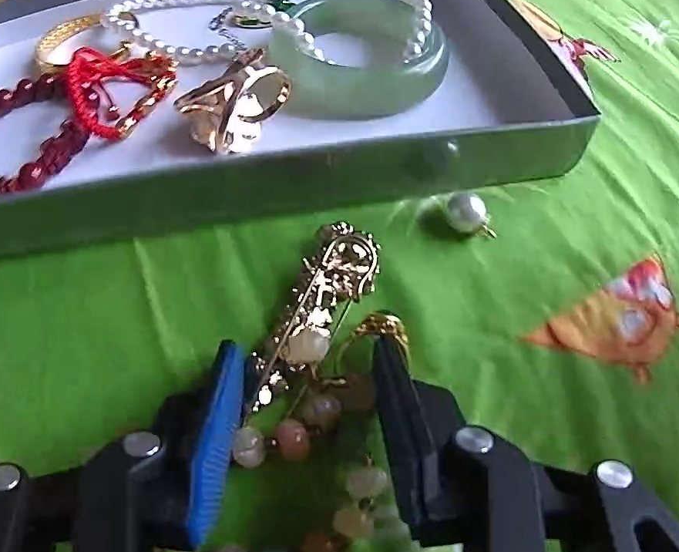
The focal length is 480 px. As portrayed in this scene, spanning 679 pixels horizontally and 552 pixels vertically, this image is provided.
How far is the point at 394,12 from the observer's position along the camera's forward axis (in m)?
0.197

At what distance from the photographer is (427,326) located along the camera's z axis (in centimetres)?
14.0

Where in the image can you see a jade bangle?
(367, 79)

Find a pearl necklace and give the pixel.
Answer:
(189, 5)

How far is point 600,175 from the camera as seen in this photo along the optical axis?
0.176m

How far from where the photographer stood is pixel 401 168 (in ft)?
0.482

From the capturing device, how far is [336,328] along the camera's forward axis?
0.445 feet

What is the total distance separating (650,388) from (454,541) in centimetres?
10.2

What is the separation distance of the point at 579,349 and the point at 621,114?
136mm

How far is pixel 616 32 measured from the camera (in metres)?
0.243

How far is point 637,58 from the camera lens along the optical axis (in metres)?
0.228

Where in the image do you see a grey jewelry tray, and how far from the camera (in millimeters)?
(513, 163), 158 millimeters

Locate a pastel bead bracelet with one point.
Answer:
[305,510]

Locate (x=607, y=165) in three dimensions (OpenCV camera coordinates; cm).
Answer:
(11.7, -4.5, 17.9)

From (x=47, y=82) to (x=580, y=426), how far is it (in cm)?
25.3

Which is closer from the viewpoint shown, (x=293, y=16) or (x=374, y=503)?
(x=374, y=503)

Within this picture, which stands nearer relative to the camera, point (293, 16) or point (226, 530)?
point (226, 530)

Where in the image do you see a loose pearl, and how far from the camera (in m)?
[467,213], 0.150 m

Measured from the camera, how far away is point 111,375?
4.97 inches

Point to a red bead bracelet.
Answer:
(5, 163)

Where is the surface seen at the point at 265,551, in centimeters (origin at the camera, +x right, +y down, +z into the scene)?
(-1.7, 7.0, 10.4)

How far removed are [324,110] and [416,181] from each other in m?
0.051
